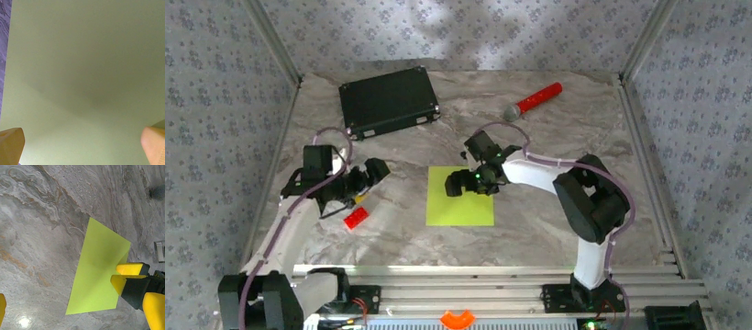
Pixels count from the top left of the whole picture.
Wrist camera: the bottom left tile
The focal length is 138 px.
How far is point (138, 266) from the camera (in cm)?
33.4
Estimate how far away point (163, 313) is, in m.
0.07
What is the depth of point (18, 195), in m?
0.17
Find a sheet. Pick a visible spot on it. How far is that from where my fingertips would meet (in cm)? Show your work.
Where the fingertips would meet: at (73, 300), depth ≈ 9.3 cm
Sheet: at (99, 270), depth ≈ 30.8 cm
Forward = object depth - fingertip depth = 30.8 - 9.3 = 21.5 cm
Right of the fingertips ≈ 6.2 cm
Down from the fingertips ≈ 1.2 cm
Straight-line distance = √(forward² + right² + down²) = √(21.5² + 6.2² + 1.2²) = 22.4 cm
